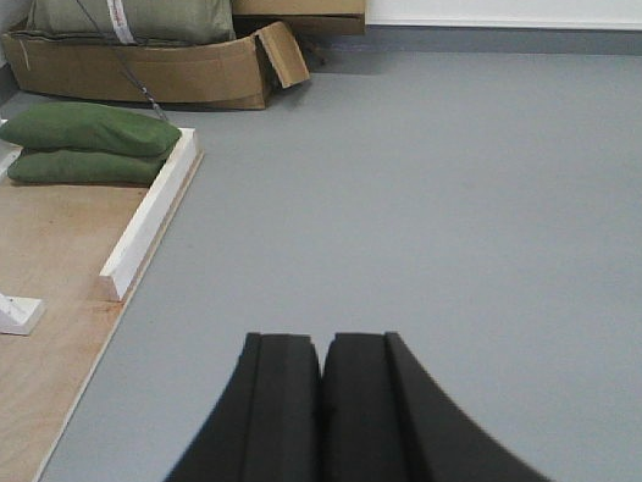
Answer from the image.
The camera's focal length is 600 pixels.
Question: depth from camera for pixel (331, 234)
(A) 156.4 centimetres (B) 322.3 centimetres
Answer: A

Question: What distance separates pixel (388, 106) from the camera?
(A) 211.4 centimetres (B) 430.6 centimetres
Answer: A

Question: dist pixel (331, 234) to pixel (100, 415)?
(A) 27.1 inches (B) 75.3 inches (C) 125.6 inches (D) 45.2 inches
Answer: A

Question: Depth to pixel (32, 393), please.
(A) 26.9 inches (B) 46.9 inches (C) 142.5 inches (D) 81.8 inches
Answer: B

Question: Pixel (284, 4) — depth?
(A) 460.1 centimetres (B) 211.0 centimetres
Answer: B

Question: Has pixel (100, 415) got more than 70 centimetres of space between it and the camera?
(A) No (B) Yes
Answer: B

